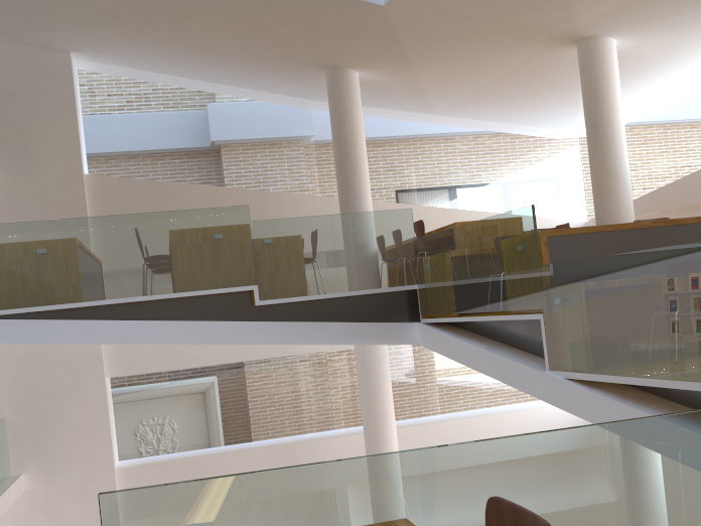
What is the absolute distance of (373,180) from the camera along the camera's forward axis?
13.8 meters

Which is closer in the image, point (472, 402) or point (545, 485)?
point (545, 485)

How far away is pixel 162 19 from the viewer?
417 inches

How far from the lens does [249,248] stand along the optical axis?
860 centimetres

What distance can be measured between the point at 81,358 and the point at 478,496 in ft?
35.5

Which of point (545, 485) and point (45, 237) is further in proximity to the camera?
point (45, 237)

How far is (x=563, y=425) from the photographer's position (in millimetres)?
13845

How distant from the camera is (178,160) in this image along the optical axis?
43.3 feet

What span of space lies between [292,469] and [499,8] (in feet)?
24.6

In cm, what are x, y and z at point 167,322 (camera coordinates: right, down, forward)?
(-170, 56, 843)

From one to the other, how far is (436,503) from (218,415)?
434 inches

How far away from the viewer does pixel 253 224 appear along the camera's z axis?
340 inches

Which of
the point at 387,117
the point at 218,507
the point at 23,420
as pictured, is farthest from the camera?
the point at 387,117

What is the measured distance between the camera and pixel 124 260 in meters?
8.37

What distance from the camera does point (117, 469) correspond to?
494 inches

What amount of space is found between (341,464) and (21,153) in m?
11.2

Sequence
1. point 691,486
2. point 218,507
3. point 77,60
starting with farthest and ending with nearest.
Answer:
point 77,60, point 691,486, point 218,507

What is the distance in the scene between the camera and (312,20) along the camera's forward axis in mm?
9837

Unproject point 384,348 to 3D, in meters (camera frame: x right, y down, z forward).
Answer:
(0.44, 1.10, 11.49)

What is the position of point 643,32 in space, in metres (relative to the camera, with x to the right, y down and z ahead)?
(3.17, -2.49, 9.58)

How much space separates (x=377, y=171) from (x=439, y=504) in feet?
38.0

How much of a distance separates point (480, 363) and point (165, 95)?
25.0ft

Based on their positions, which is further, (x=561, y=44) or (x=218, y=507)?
(x=561, y=44)
